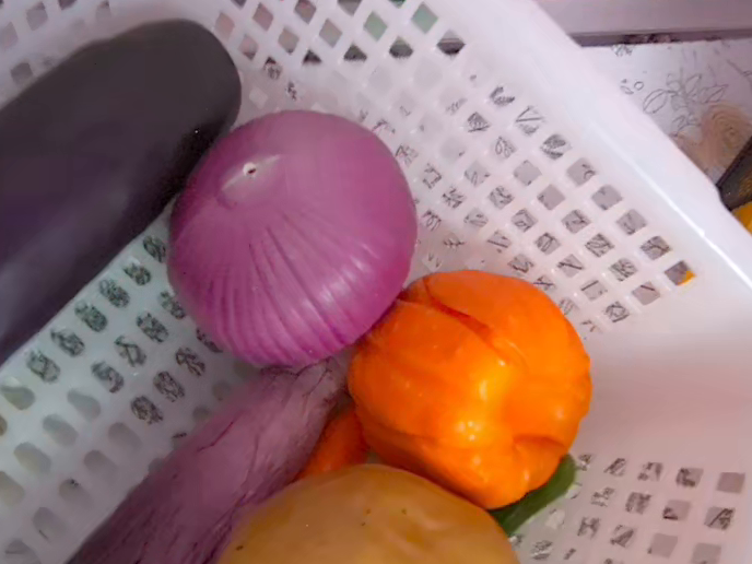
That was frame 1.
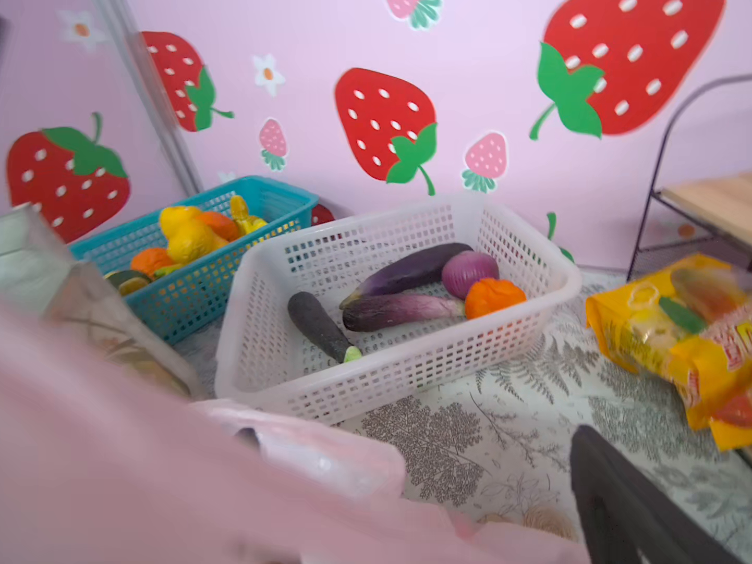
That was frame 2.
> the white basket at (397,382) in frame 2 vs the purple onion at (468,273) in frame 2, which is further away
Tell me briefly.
The purple onion is the farther one.
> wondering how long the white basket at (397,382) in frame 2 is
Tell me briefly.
close to 35 cm
